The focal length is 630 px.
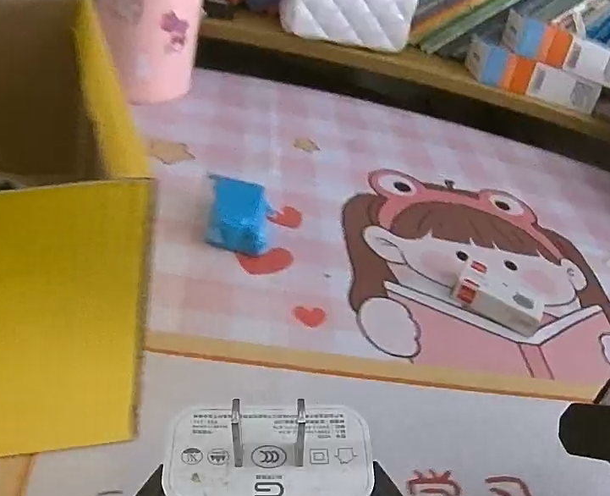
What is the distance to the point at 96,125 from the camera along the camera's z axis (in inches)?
9.47

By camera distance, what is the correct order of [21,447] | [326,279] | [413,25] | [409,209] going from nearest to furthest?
[21,447] → [326,279] → [409,209] → [413,25]

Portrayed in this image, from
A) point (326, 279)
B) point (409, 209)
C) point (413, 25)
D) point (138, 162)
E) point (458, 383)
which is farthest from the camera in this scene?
point (413, 25)

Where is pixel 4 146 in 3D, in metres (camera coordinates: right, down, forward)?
(-0.178, -0.064, 0.345)

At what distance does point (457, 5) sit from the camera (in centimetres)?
61.9

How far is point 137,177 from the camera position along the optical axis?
0.17 metres

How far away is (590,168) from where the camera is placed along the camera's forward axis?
622 mm

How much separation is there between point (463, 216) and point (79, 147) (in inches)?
10.58

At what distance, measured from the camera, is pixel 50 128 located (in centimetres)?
35.0

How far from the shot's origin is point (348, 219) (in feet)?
1.34

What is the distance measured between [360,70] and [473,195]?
209mm

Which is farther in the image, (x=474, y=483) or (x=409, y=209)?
(x=409, y=209)

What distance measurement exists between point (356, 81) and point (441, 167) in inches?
6.52

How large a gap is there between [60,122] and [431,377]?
25.3cm

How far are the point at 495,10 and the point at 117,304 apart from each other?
1.896 ft

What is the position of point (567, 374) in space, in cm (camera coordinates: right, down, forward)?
(15.0, 6.8, 33.3)

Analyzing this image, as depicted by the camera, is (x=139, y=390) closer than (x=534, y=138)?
Yes

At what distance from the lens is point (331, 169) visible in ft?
1.51

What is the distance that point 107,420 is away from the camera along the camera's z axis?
22.1 cm

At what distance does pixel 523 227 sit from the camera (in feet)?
1.52

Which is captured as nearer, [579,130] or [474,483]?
[474,483]

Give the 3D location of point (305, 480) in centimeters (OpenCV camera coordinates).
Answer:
(0.0, 4.4, 11.5)

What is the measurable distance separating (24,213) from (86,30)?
0.551 feet
